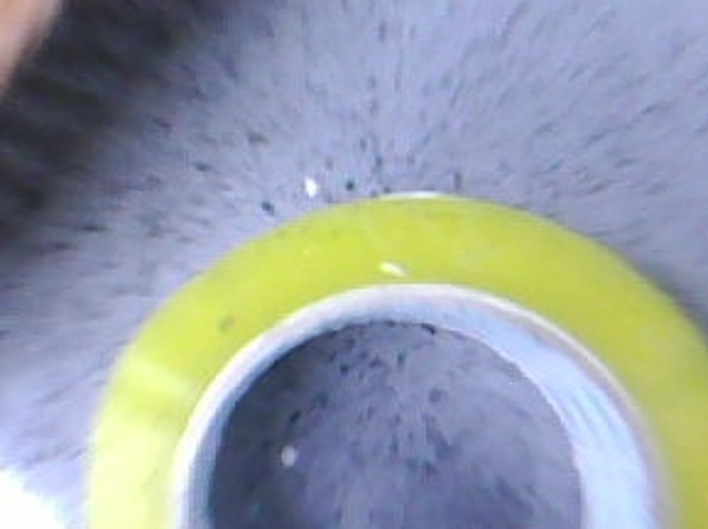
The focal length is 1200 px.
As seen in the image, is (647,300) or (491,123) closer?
(647,300)

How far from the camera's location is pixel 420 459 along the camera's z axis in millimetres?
244

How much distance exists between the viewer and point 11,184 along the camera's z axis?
0.801 feet

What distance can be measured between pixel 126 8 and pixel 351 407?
9.5 centimetres

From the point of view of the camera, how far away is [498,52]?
25.2cm

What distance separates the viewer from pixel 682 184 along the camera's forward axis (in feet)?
0.82

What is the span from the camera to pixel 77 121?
246 mm

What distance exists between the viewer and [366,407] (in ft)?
0.80

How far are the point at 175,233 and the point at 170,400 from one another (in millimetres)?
55

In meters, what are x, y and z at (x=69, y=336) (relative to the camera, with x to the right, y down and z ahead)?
(-0.059, 0.015, 0.242)

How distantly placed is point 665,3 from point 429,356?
0.09 m

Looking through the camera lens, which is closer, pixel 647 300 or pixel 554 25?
pixel 647 300

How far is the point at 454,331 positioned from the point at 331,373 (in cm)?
2.6

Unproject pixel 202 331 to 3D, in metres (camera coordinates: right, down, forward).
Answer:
(-0.025, 0.011, 0.200)

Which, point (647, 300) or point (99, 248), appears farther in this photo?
point (99, 248)

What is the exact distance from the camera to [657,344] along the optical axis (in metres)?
0.20

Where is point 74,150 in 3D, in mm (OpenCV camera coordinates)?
(-58, -24, 245)

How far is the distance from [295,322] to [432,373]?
0.05 m

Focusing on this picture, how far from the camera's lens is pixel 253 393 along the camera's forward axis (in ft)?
0.80

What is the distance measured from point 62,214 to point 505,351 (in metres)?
0.09

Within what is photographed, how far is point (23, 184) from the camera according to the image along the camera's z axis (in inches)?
9.62
